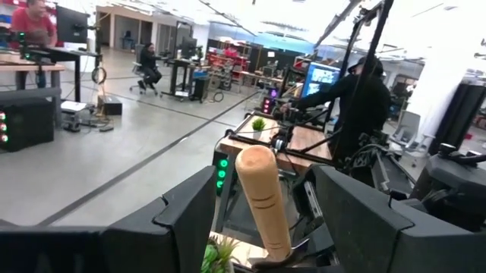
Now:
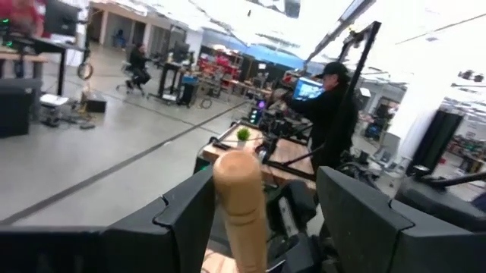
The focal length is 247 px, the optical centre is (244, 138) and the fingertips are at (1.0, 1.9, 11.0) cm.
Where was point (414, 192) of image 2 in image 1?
[441, 172]
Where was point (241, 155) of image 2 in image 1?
[257, 150]
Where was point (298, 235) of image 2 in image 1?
[322, 216]
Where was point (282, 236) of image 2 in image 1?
[309, 217]
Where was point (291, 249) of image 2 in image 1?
[317, 228]
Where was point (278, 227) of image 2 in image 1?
[305, 208]
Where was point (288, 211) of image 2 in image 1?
[313, 195]
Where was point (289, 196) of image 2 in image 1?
[313, 181]
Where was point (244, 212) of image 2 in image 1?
[265, 197]
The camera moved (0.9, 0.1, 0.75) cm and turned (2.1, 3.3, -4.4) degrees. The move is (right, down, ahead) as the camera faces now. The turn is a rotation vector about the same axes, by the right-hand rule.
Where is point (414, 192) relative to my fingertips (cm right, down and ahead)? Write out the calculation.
Same point in image 1: (441, 172)
Lens distortion: small
Corrected for the turn = (441, 172) rotated by (-2.1, -3.3, 4.4) degrees = (417, 194)
Shift in x = 417 − 414 = 3 px, too small to triangulate
Estimated depth ≈ 22.6 cm
Right of the camera ≈ 15.8 cm
Down from the camera ≈ 5.1 cm
Offset = (right, down, depth) − fingertips = (15.8, 5.1, 22.6) − (1.0, 1.9, 11.0) = (14.8, 3.2, 11.6) cm
Would the fingertips close on that exact spot? no
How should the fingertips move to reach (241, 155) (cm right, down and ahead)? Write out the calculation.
Same point in image 1: (257, 150)
Lens distortion: small
Corrected for the turn = (257, 150) rotated by (-2.1, -3.3, 4.4) degrees = (241, 159)
Shift in y = 159 − 155 = 4 px, too small to triangulate
Estimated depth ≈ 9.5 cm
Right of the camera = (x − centre x) × depth / focal length = (241 − 244) × 9.5 / 247 = -0.1 cm
Down from the camera = (y − centre y) × depth / focal length = (155 − 138) × 9.5 / 247 = 0.7 cm
Offset = (right, down, depth) − fingertips = (-0.1, 0.7, 9.5) − (1.0, 1.9, 11.0) = (-1.1, -1.2, -1.5) cm
Would the fingertips close on that exact spot? maybe
